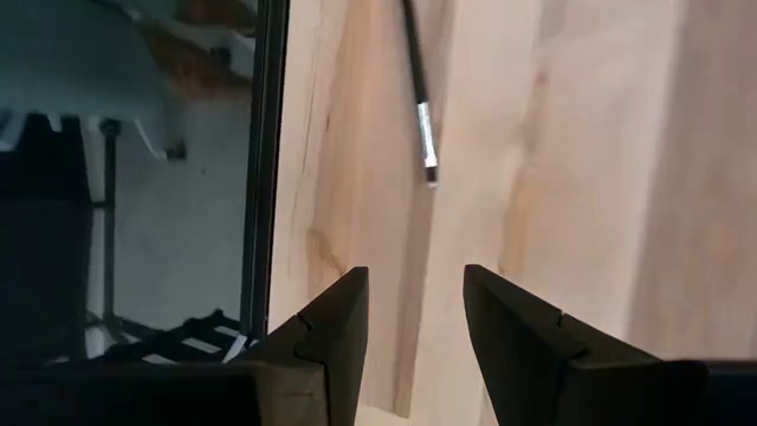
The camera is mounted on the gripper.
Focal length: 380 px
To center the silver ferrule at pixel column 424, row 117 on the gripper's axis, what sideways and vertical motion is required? 0.01 meters right / 0.03 meters up
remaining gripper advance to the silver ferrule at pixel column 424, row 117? about 0.09 meters
